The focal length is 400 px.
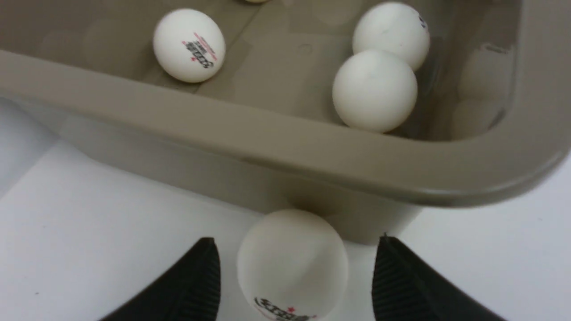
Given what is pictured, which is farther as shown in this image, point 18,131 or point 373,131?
point 18,131

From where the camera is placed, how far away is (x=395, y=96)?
189mm

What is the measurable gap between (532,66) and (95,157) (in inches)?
7.86

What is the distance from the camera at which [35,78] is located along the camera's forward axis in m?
0.11

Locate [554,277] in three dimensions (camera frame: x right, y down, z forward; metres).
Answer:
(0.107, 0.045, 0.161)

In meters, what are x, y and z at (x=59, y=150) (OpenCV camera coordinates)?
(-0.135, -0.009, 0.240)

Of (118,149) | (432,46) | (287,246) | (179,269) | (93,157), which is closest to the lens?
(179,269)

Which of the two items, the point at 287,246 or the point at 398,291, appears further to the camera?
the point at 287,246

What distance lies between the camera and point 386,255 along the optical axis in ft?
0.34

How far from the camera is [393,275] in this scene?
0.10m

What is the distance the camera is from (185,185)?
0.642 feet

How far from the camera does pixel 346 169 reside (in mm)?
82

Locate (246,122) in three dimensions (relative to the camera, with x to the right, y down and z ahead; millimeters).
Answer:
(-9, -10, 92)

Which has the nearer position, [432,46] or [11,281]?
[11,281]

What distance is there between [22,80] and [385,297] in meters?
0.11

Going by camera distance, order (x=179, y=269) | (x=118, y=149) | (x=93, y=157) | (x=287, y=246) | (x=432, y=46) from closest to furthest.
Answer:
1. (x=179, y=269)
2. (x=287, y=246)
3. (x=118, y=149)
4. (x=93, y=157)
5. (x=432, y=46)

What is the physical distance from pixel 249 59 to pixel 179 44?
0.169 ft

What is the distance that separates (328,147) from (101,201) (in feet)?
0.54

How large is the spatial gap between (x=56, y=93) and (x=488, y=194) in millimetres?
106

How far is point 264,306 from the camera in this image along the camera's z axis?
134 millimetres

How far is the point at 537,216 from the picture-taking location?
179 millimetres

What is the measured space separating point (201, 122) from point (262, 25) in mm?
212

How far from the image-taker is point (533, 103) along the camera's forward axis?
9.1 cm
